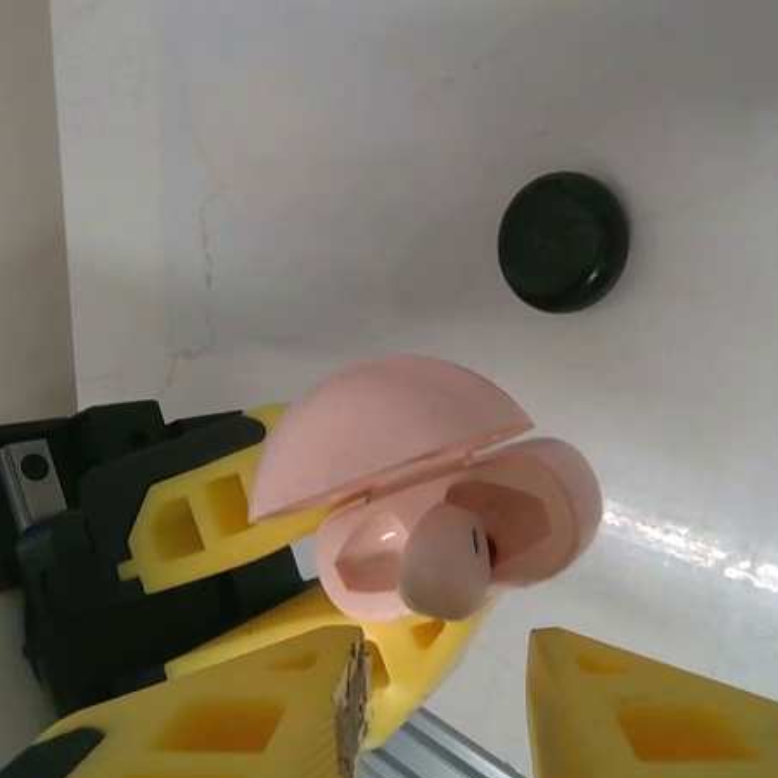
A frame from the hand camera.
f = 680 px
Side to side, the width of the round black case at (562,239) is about forty-seven millimetres.
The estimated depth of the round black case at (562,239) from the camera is two hundred thirty-four millimetres.
